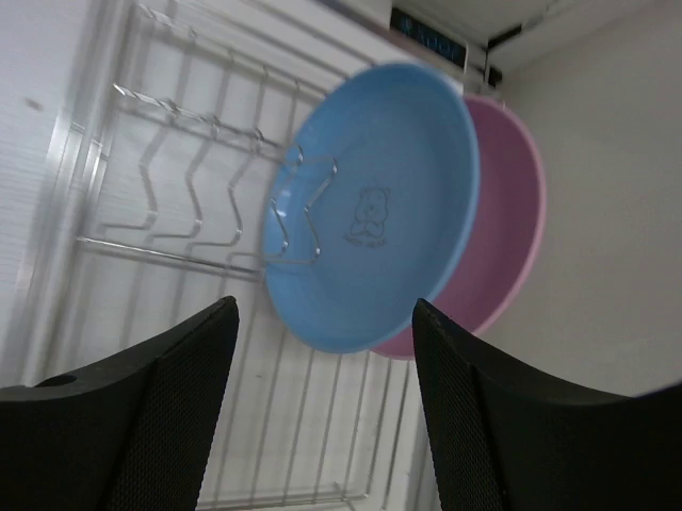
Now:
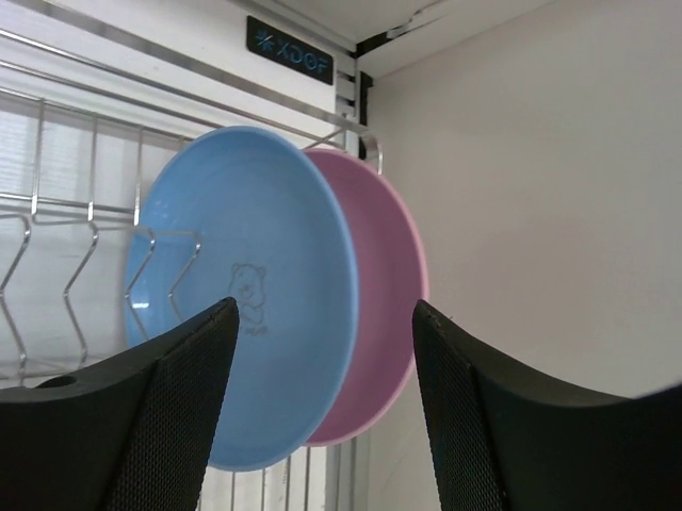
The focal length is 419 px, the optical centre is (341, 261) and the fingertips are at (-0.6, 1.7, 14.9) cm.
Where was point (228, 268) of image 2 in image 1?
[358, 191]
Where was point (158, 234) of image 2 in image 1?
[304, 158]
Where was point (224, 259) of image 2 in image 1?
[356, 182]
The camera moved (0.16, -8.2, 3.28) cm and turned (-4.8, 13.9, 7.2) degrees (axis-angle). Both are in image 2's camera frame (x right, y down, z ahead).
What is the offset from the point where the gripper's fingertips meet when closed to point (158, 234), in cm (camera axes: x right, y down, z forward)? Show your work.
Same point in image 1: (304, 158)
Lens distortion: small
With the camera's turn undone = (304, 158) rotated by (4.8, -13.9, -7.2) degrees = (179, 125)
Parallax in y = 125 − 234 = -109 px
Pixels from centre = 125 − 261 = -136 px
Depth = (focal length × move down − pixels from centre × move ahead) ÷ parallax = (419 × (-8.2) − (-136) × 3.28) ÷ (-109) = (-3435.8 − (-446.08)) ÷ (-109) = -2989.72 ÷ (-109) = 27.4 cm
Right of the camera = (x − centre x) × depth ÷ focal length = (158 − 341) × 27.4 ÷ 419 = -12.0 cm
Down from the camera = (y − centre y) × depth ÷ focal length = (234 − 261) × 27.4 ÷ 419 = -1.8 cm
Offset = (right, down, depth) − fingertips = (-12.0, -1.8, 27.4) − (-0.6, 1.7, 14.9) = (-11.4, -3.5, 12.5) cm
If I closed now, would that point be between the fingertips? no
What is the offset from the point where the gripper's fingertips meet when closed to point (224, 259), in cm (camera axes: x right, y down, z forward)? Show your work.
Same point in image 1: (356, 182)
Lens distortion: small
With the camera's turn undone = (356, 182) rotated by (4.8, -13.9, -7.2) degrees = (240, 148)
Parallax in y = 148 − 259 = -111 px
Pixels from centre = 148 − 261 = -113 px
Depth = (focal length × move down − pixels from centre × move ahead) ÷ parallax = (419 × (-8.2) − (-113) × 3.28) ÷ (-111) = (-3435.8 − (-370.64)) ÷ (-111) = -3065.16 ÷ (-111) = 27.6 cm
Right of the camera = (x − centre x) × depth ÷ focal length = (224 − 341) × 27.6 ÷ 419 = -7.7 cm
Down from the camera = (y − centre y) × depth ÷ focal length = (259 − 261) × 27.6 ÷ 419 = -0.1 cm
Offset = (right, down, depth) − fingertips = (-7.7, -0.1, 27.6) − (-0.6, 1.7, 14.9) = (-7.1, -1.8, 12.7) cm
If I closed now, would that point be between the fingertips? no
